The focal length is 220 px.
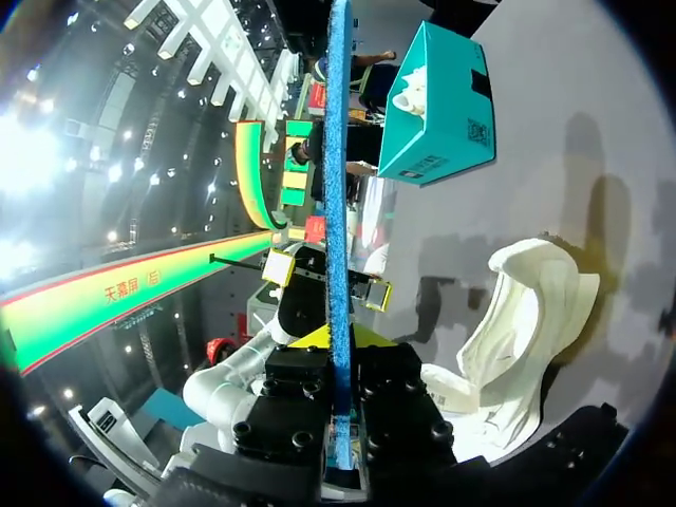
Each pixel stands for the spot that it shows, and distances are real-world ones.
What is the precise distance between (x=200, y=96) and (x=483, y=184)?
6906mm

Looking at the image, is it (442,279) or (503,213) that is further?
(442,279)

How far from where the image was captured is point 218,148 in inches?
223.17

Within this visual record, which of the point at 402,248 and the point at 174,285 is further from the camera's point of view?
the point at 174,285

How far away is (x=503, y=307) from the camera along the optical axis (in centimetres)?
17.5

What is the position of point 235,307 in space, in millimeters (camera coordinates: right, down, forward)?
(-3722, 2233, 6843)

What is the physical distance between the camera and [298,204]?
7.051 m

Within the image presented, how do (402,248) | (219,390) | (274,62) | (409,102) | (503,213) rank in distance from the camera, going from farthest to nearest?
(274,62) → (402,248) → (409,102) → (219,390) → (503,213)

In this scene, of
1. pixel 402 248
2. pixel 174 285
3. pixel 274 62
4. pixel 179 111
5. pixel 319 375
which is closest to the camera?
pixel 319 375

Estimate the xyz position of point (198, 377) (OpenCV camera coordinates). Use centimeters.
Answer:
(-34.2, 31.7, 37.3)

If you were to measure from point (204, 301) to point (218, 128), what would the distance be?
5762mm

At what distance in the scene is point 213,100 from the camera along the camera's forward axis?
15.177 ft

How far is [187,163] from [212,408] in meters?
6.505

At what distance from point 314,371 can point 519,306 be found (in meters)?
0.211

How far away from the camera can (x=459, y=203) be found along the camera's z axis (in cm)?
41.3

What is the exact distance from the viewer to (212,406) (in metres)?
0.319

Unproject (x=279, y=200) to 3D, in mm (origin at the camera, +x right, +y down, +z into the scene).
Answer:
(-2107, -1417, 7103)

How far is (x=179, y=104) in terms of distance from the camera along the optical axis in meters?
3.683

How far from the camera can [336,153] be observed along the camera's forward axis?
0.069m

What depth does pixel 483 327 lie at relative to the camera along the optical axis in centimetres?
17.9

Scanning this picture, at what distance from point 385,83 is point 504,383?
6.932 feet

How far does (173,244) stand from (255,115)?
4.944 m

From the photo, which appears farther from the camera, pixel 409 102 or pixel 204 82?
pixel 204 82
